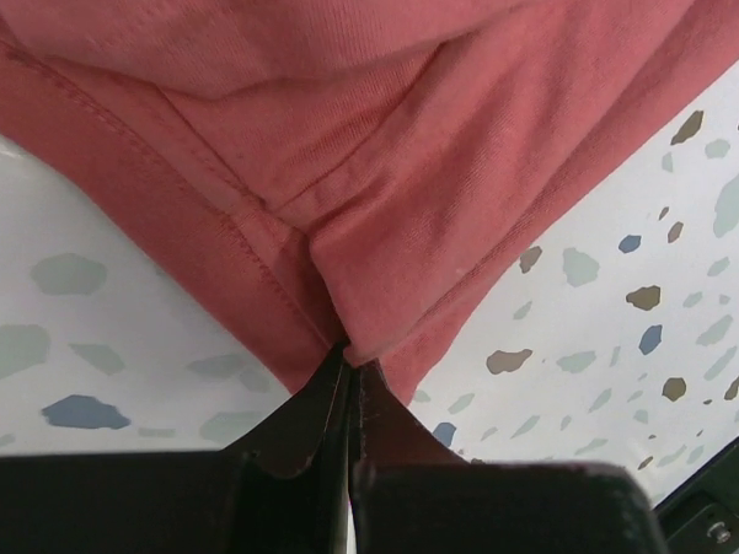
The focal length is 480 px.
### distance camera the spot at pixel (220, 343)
The depth is 0.140 m.

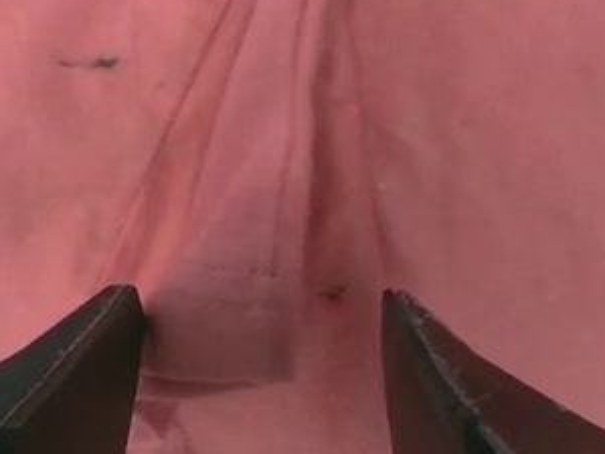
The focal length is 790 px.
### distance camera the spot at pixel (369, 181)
The depth is 0.167 m.

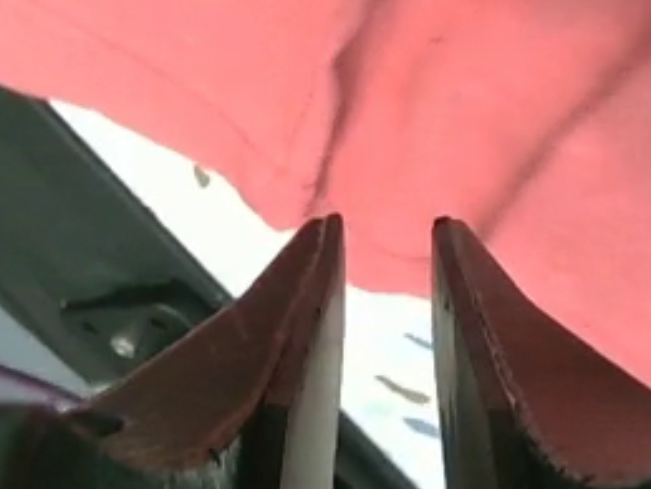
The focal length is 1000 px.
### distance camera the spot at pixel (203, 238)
The depth is 0.309 m.

